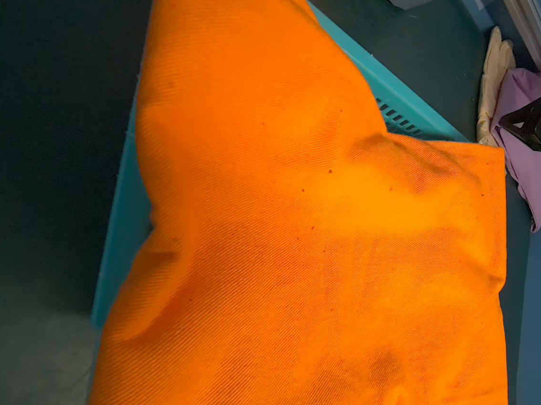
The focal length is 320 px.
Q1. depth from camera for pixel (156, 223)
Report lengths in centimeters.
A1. 14.6 cm

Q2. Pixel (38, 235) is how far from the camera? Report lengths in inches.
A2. 9.0 in

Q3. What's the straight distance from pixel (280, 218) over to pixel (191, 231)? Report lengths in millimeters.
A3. 52 mm

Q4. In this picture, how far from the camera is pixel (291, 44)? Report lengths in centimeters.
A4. 17.4 cm

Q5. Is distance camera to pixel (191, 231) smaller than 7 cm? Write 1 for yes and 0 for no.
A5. 0

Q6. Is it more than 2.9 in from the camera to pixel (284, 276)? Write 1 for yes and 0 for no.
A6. 1

